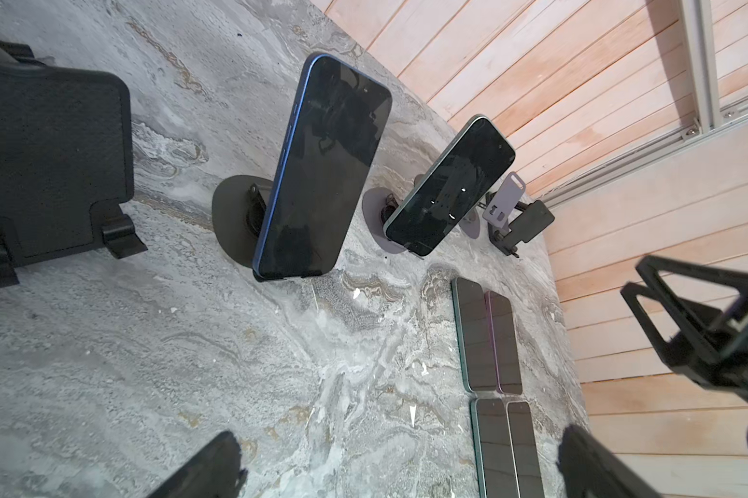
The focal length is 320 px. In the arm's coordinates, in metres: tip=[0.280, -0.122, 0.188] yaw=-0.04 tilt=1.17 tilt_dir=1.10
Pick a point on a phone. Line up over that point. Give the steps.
Phone: at (342, 107)
Where the gripper would land: (206, 451)
Error right in the picture ≈ -0.008 m (measured in the arm's xy plane; from this camera angle, the point appears right of the landing spot)
Error up in the picture ≈ 0.176 m
Picture right, in the arm's axes = (cos(yaw), sin(yaw)) = (cos(-0.04), sin(-0.04)) = (0.999, -0.040)
Picture up, in the arm's axes = (-sin(yaw), cos(yaw)) = (0.040, 0.999)
Move = error right × picture right + error up × picture up = -0.008 × (0.999, -0.040) + 0.176 × (0.040, 0.999) = (-0.001, 0.176) m
Target = tip + move = (0.280, -0.122) + (-0.001, 0.176) = (0.279, 0.054) m
Length of the move = √((-0.001)² + 0.176²) = 0.176 m
Already lined up (within 0.02 m)? 0.176 ≥ 0.02, so no
